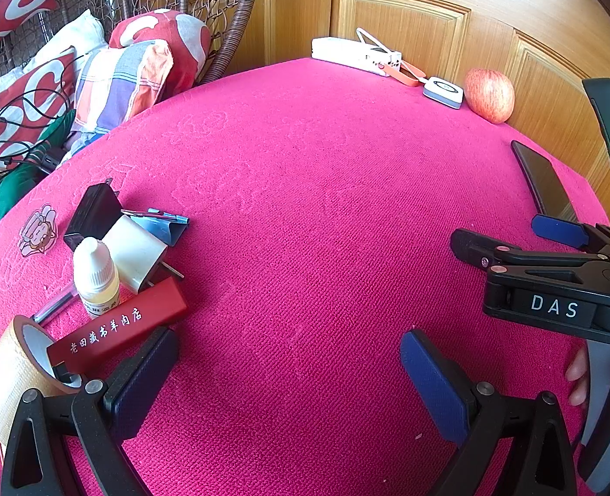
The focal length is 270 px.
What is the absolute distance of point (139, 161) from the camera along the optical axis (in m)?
0.193

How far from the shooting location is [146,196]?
0.544 ft

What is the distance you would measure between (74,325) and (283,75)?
0.378 meters

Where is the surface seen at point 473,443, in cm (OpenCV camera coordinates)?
(4.2, 4.7, 4.2)

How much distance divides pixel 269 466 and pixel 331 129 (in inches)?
9.74

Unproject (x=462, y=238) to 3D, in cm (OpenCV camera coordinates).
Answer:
(9.1, -0.7, 13.6)

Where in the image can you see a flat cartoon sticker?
[37, 231]

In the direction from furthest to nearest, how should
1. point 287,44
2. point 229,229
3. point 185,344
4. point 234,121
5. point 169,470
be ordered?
point 287,44, point 234,121, point 229,229, point 185,344, point 169,470

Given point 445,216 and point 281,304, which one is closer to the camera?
point 281,304

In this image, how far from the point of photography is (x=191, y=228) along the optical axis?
15.0cm

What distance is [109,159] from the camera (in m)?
0.198

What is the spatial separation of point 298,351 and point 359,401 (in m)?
0.035

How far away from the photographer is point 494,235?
0.529 feet

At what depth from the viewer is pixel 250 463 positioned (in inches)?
3.10

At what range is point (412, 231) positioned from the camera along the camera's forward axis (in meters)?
0.158

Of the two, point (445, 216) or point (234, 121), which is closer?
point (445, 216)

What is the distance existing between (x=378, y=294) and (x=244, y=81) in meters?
0.330

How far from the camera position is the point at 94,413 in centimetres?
4.5
